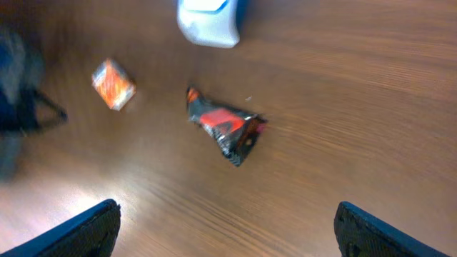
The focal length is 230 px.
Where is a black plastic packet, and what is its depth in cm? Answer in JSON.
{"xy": [233, 126], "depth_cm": 34.0}
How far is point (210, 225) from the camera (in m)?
0.360
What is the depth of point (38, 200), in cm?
49.6
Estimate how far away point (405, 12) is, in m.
0.304
